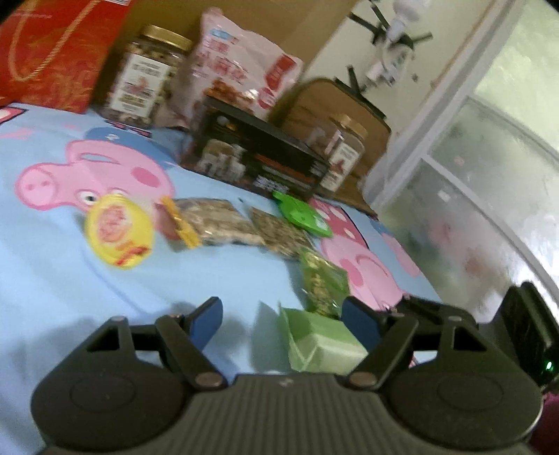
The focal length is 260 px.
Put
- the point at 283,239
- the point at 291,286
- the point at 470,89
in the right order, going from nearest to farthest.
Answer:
the point at 291,286 < the point at 283,239 < the point at 470,89

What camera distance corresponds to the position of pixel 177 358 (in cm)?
6.7

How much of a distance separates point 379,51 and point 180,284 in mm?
679

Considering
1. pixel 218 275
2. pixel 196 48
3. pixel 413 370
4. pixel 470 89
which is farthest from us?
pixel 470 89

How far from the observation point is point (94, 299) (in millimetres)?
113

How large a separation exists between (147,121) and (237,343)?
34.9 centimetres

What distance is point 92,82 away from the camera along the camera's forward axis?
23.0 centimetres

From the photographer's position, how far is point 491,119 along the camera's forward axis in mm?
522

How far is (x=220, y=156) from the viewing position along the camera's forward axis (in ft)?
0.984

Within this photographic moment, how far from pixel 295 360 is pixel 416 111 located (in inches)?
32.98

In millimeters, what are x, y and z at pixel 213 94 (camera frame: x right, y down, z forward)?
(-121, -243, 371)

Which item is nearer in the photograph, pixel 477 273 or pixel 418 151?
pixel 477 273

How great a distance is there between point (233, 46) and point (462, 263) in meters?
0.726

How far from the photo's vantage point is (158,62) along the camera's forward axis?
0.265 metres

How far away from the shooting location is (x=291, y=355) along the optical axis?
0.156 meters

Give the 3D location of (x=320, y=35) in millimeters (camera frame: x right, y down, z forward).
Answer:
(74, -442, 431)

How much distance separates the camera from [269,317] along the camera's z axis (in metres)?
0.190

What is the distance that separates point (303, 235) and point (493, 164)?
63.6 centimetres

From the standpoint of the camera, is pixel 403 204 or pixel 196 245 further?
pixel 403 204

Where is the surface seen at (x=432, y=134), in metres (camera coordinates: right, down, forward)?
(0.448, -0.326, 0.660)

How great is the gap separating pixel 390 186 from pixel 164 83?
2.253ft

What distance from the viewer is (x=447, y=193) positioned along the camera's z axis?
0.626 m

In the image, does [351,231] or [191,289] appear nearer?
[191,289]
